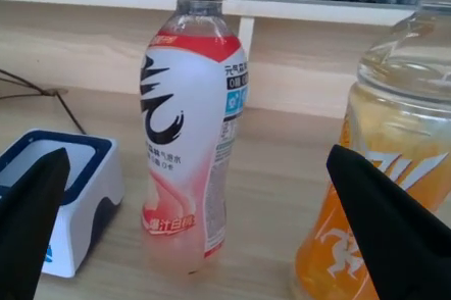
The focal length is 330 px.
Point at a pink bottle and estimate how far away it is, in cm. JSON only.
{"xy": [193, 141], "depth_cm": 18.9}
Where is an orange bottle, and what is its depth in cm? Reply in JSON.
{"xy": [344, 241], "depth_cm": 19.5}
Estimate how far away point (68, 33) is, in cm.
58.1
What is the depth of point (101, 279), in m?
0.251
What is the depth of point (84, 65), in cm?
60.3
